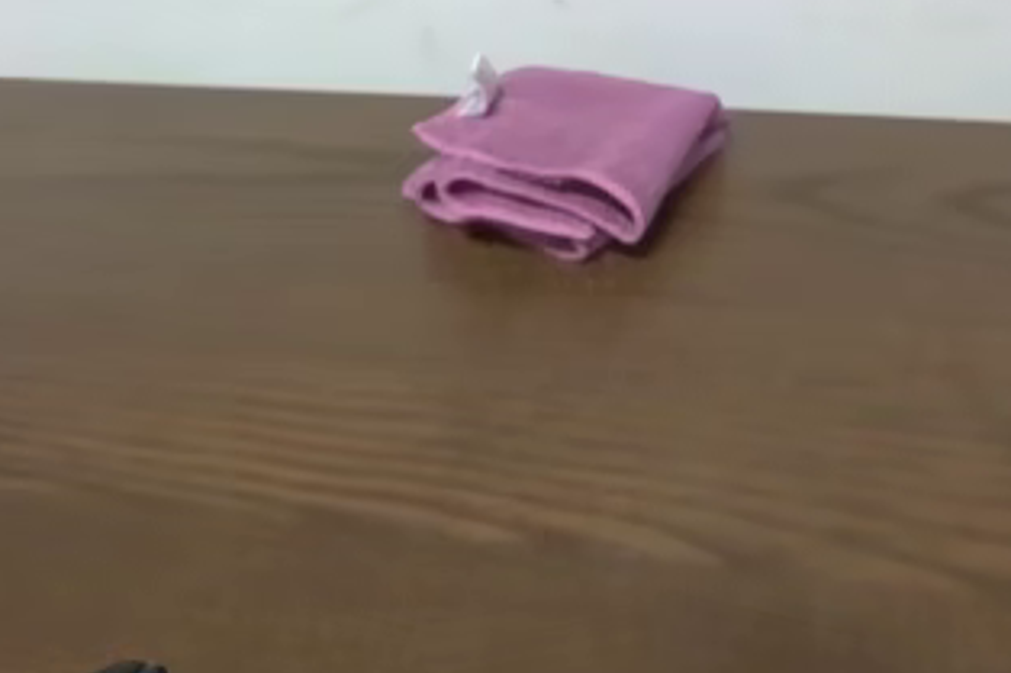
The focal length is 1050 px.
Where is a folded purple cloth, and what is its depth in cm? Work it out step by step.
Position in the image: (568, 152)
Opposite edges: (421, 140), (681, 183)
Size in pixels = √((681 − 421)² + (183 − 140)²) = 264 px
Real size ≈ 11.9 cm
Distance = focal length × real size / size in pixels = 1050 × 11.9 / 264 = 47.3 cm
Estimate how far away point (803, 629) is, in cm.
30.1
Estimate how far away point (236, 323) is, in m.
0.438
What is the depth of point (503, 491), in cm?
35.1
